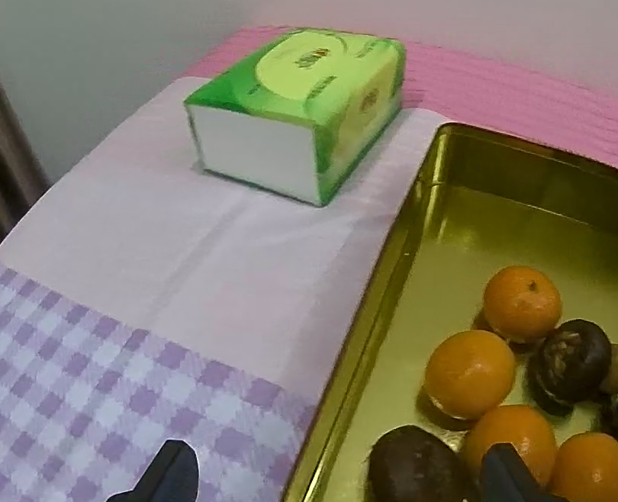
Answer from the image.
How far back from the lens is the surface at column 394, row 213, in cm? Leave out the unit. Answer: 28
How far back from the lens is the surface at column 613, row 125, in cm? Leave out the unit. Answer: 35
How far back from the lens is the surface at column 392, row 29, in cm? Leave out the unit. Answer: 45
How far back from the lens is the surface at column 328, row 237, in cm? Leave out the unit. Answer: 27
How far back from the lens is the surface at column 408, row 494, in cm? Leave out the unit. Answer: 14
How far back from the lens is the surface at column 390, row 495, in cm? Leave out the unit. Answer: 14
